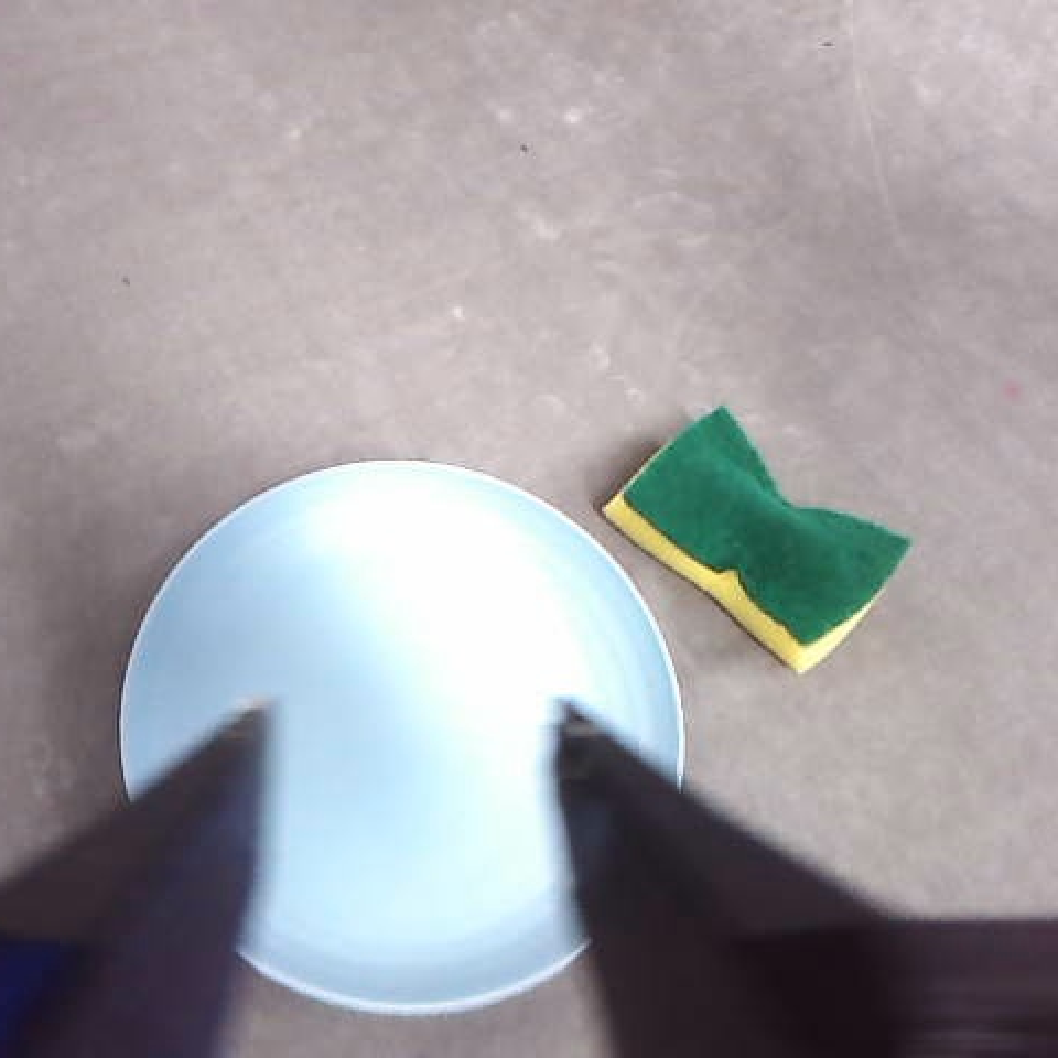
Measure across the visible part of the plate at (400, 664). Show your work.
True size ≈ 20.3 cm
Opposite edges: (255, 968), (530, 495)
Size in the image = √((530 − 255)² + (968 − 495)²) = 547 px
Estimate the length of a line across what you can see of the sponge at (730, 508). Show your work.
True size ≈ 10.3 cm
Opposite edges: (658, 450), (864, 616)
Size in the image = √((864 − 658)² + (616 − 450)²) = 265 px
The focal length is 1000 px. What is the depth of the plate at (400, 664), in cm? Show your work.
Depth = focal length × true size ÷ size in the image = 1000 × 20.3 ÷ 547 = 37.1 cm
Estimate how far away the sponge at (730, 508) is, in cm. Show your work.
Depth = focal length × true size ÷ size in the image = 1000 × 10.3 ÷ 265 = 38.9 cm
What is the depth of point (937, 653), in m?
0.426
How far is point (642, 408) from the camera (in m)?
0.474
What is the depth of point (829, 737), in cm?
40.2
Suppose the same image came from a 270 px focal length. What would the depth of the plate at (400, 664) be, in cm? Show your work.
Depth = focal length × true size ÷ size in the image = 270 × 20.3 ÷ 547 = 10.0 cm
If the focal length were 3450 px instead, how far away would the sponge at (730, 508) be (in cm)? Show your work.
Depth = focal length × true size ÷ size in the image = 3450 × 10.3 ÷ 265 = 134.1 cm
